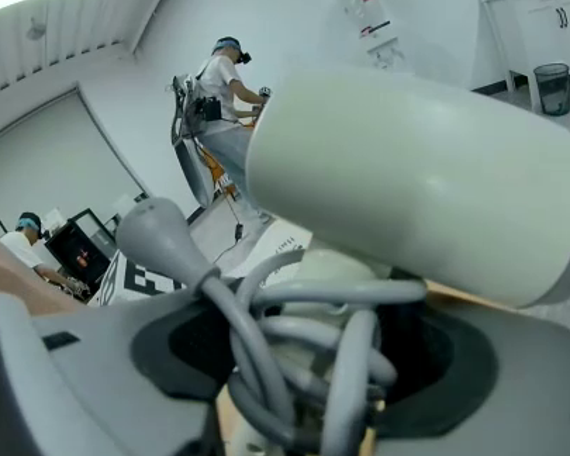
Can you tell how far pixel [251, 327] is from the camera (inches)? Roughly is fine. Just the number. 3
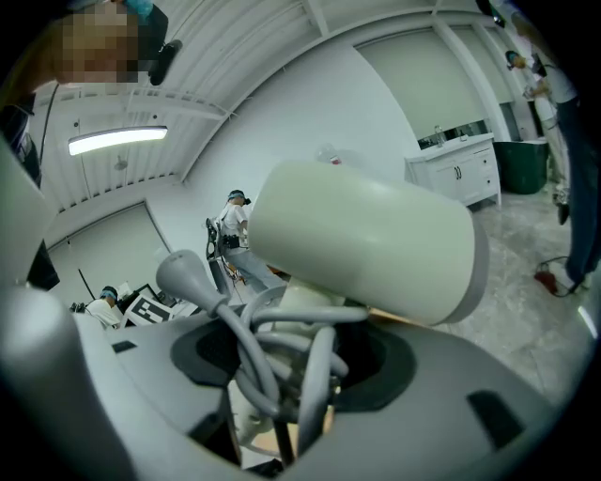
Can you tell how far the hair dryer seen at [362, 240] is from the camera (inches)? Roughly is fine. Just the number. 2
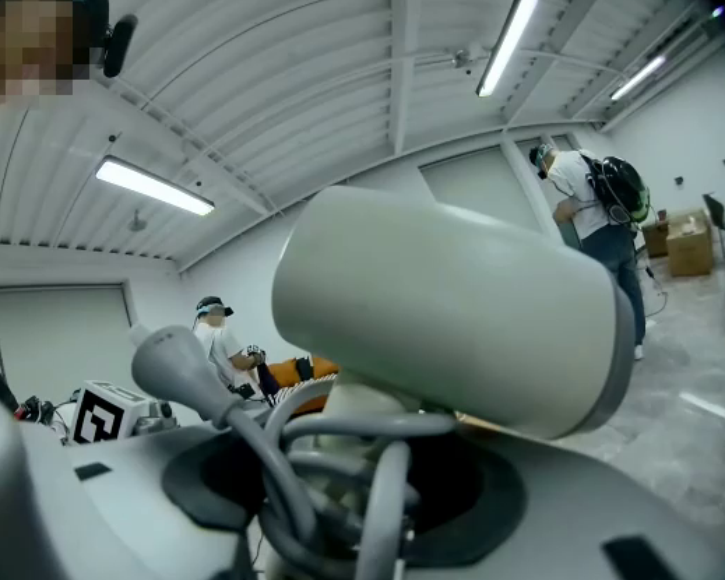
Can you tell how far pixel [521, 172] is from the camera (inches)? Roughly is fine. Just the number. 103
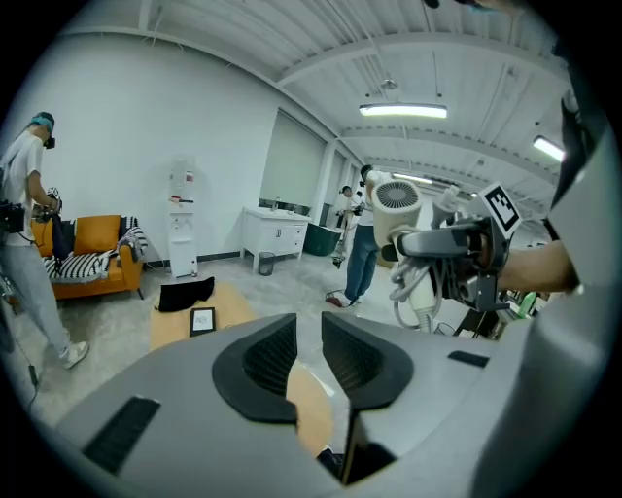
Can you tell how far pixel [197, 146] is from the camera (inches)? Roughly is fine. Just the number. 49
